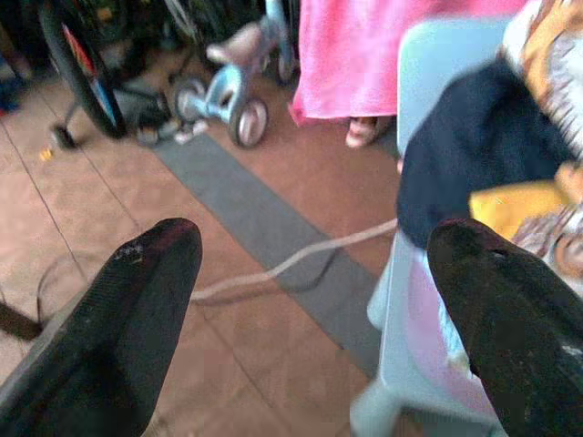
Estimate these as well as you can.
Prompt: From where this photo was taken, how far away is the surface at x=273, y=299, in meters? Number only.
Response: 0.872

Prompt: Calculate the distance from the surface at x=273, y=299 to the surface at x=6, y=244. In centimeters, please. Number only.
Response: 78.1

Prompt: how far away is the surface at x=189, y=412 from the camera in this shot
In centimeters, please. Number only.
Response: 73.9

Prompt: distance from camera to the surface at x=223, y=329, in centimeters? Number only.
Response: 84.0

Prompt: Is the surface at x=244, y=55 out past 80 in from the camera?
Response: nope

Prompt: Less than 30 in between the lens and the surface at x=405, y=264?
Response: yep

